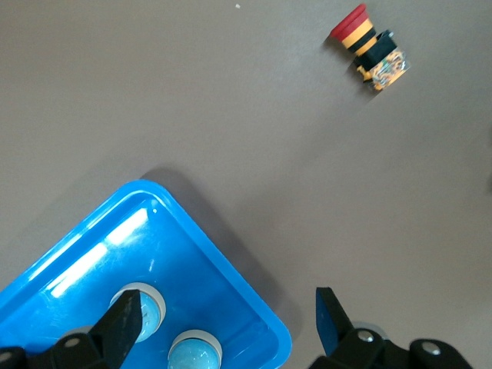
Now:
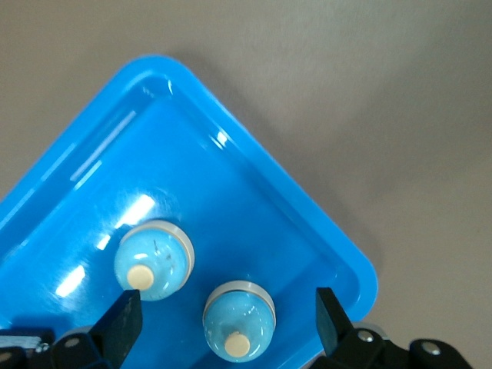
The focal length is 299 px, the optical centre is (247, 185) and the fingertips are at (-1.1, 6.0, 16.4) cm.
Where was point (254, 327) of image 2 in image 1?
[203, 367]
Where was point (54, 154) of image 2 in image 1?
[67, 241]
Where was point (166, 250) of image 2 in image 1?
[144, 308]
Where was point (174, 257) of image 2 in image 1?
[150, 313]
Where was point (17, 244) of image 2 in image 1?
[25, 302]
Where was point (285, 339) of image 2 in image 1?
out of view
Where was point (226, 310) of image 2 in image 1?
[185, 353]
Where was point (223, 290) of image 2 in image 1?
[184, 336]
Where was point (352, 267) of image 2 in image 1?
[274, 331]
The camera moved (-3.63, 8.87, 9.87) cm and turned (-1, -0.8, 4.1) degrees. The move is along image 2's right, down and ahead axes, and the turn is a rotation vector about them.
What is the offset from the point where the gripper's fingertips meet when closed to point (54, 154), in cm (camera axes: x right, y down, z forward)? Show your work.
Match in image 1: (67, 241)
Lens distortion: small
With the camera's turn undone = (67, 241) rotated by (1, 0.8, -4.1) degrees = (77, 248)
Disparity in y = 248 - 154 = 94 px
Pixels from centre = 248 - 185 = 63 px
Depth = (focal length * move down - pixels from centre * move ahead) / disparity = (299 * 8.87 - 63 * 9.87) / 94 = (2652.13 - 621.81) / 94 = 2030.32 / 94 = 21.6 cm
Right of the camera ~ -14.1 cm
Down from the camera ~ -2.3 cm
Offset = (right, down, depth) - fingertips = (-14.1, -2.3, 21.6) - (-1.1, 6.0, 16.4) = (-13.0, -8.3, 5.2) cm
Between the fingers? no
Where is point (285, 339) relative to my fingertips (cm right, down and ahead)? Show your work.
Match in image 1: out of view, so can't triangulate
Depth ~ 26.2 cm
Right of the camera = (x - centre x) * depth / focal length = (285 - 247) * 26.2 / 299 = 3.3 cm
Down from the camera = (y - centre y) * depth / focal length = (339 - 185) * 26.2 / 299 = 13.5 cm
Offset = (right, down, depth) - fingertips = (3.3, 13.5, 26.2) - (-1.1, 6.0, 16.4) = (4.4, 7.5, 9.8) cm
Between the fingers? no
